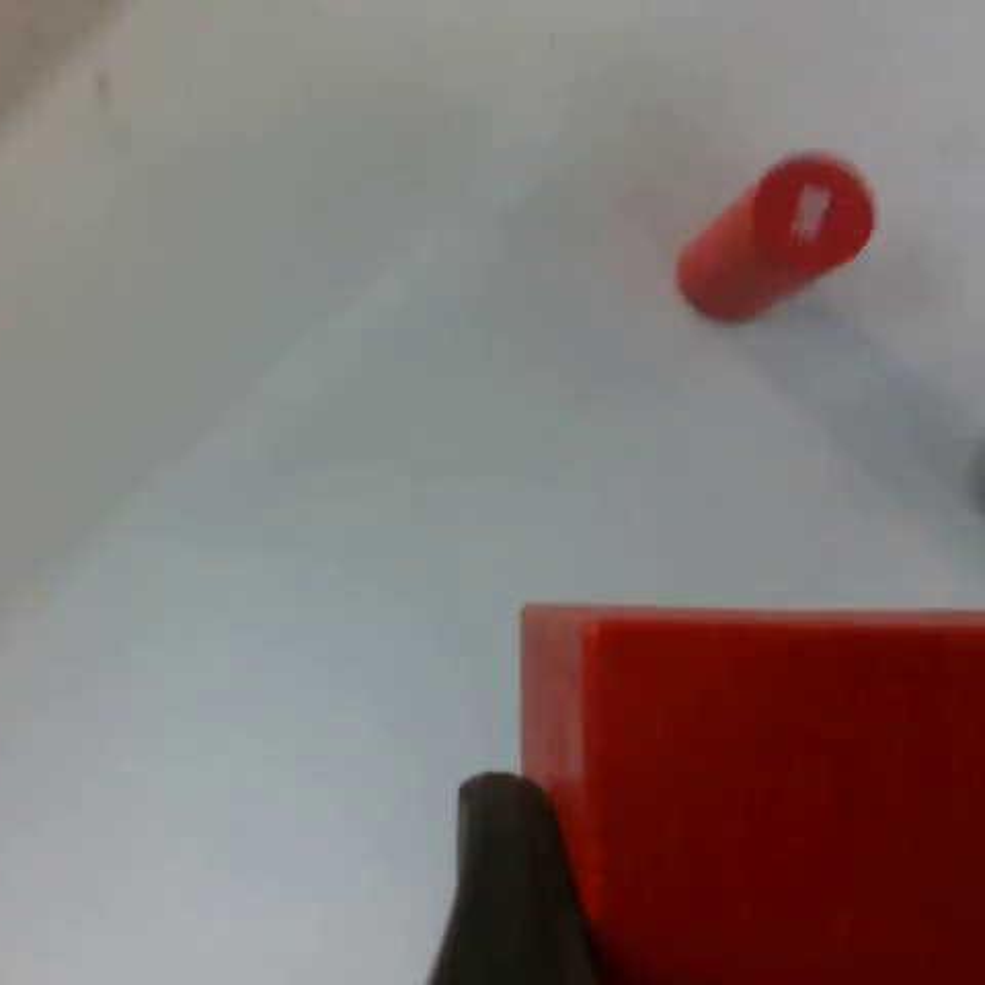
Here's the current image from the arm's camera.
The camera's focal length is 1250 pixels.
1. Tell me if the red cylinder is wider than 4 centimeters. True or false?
false
